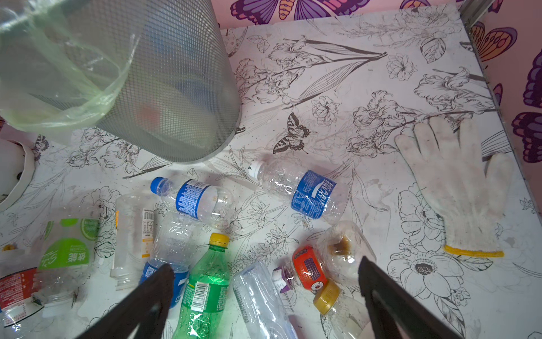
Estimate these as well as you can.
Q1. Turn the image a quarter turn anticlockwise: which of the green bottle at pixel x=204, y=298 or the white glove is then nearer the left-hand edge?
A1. The white glove.

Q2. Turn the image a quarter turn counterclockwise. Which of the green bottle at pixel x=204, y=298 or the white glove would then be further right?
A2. The green bottle.

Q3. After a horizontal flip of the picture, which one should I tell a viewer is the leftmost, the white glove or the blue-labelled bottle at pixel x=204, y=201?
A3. The white glove.

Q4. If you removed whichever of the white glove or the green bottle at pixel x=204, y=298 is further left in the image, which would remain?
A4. The white glove.

